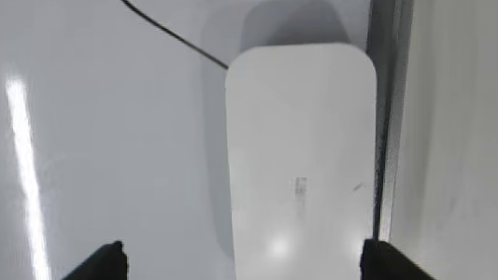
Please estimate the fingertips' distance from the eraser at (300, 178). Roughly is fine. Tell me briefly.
8 centimetres from the fingertips.

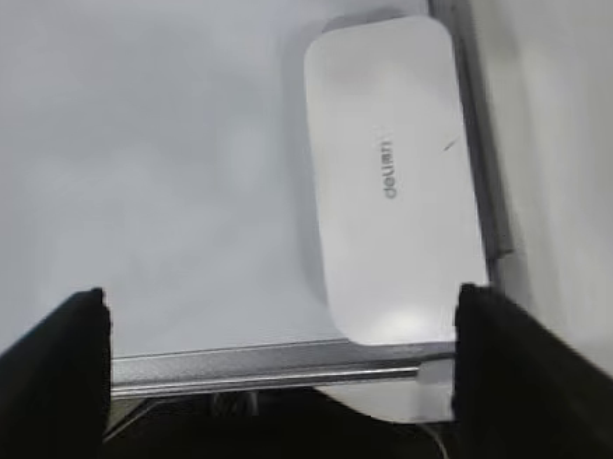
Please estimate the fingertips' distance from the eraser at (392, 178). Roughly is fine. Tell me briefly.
15 centimetres from the fingertips.

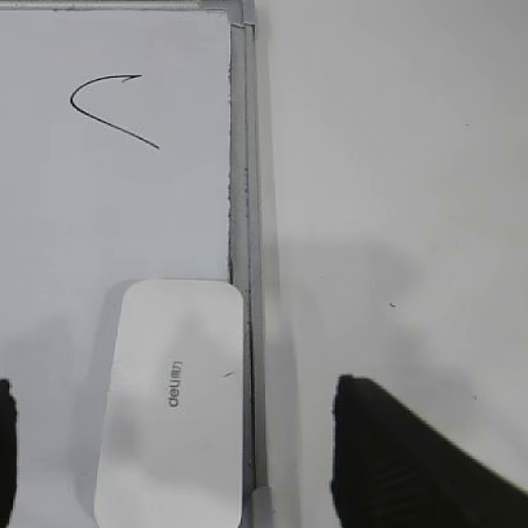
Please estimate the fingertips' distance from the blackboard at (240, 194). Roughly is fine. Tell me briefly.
29 centimetres from the fingertips.

